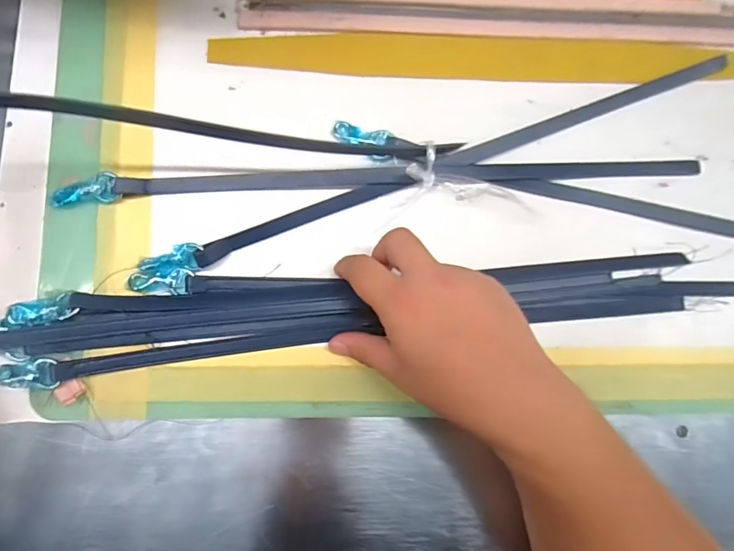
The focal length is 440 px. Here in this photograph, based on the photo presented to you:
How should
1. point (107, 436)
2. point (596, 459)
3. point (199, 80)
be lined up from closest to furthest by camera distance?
1. point (596, 459)
2. point (107, 436)
3. point (199, 80)

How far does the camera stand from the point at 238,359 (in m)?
0.326

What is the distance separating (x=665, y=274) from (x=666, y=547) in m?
0.201

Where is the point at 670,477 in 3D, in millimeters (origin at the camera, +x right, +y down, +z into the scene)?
(232, 156, 367)

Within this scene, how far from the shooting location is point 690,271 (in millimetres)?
384

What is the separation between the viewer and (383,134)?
1.164ft

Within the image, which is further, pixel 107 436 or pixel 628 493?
pixel 107 436

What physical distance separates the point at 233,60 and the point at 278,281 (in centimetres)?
19.0

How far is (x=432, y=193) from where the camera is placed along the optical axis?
0.357m

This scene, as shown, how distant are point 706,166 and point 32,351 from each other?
552mm

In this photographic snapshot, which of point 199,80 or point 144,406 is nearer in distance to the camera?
point 144,406

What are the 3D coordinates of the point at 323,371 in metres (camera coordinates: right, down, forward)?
(-0.034, 0.073, 0.336)

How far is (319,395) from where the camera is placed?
0.336 m

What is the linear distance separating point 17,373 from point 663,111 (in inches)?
21.75

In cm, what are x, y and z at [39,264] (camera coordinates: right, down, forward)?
(-24.6, -0.8, 30.7)

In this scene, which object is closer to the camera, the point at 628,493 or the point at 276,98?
the point at 628,493

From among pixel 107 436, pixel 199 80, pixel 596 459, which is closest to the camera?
pixel 596 459

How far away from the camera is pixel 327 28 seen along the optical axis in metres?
0.370

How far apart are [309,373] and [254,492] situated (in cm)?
9.3

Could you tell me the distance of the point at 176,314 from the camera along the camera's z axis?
0.312 m

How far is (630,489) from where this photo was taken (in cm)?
27.4

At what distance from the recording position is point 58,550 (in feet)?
0.942

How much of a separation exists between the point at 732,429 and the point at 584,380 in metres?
0.122
